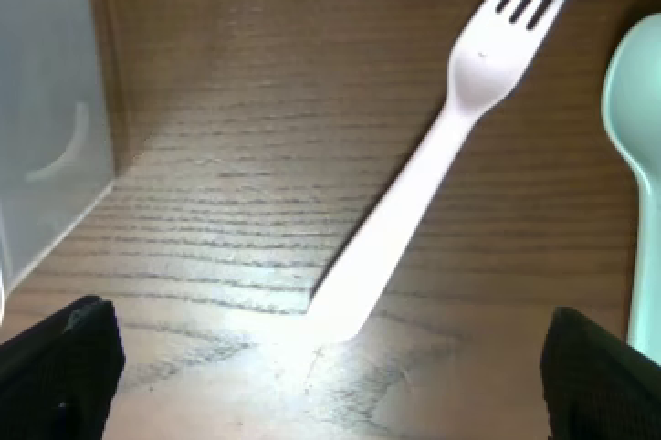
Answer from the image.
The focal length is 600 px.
To be level with the fork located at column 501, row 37, the gripper must still advance 13cm.
I need to move sideways to line up with the mint-green plastic spoon, and the move is 11cm to the right.
To line up with the fork, the gripper must shift right.
